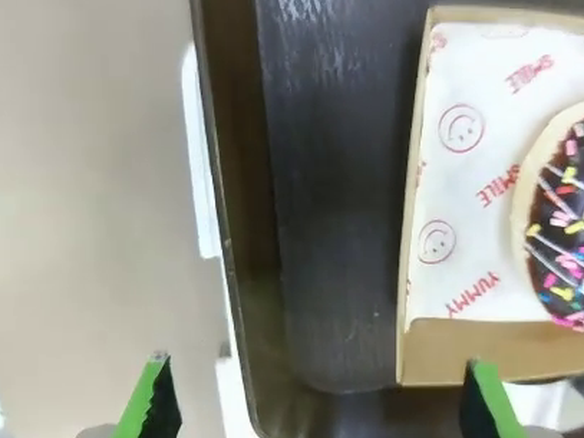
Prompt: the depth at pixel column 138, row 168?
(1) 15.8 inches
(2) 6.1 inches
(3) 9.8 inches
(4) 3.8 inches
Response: (1)

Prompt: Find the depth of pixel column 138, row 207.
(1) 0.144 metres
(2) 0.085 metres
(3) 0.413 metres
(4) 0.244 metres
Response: (3)

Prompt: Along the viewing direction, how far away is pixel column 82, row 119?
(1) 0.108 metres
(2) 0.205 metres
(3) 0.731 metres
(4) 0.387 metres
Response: (4)

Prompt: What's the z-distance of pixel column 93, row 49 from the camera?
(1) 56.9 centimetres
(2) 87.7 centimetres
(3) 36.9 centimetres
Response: (3)

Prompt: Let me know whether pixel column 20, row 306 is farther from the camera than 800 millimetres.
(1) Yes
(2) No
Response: (2)

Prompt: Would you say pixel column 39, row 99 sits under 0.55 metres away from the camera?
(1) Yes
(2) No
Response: (1)

